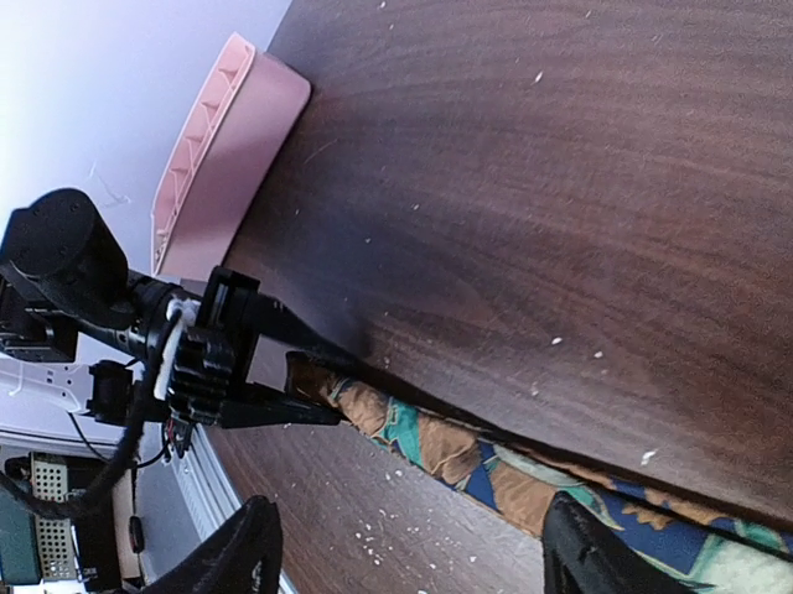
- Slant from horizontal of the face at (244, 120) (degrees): 84
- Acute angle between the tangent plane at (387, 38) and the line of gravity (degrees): 90
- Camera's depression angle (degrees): 42
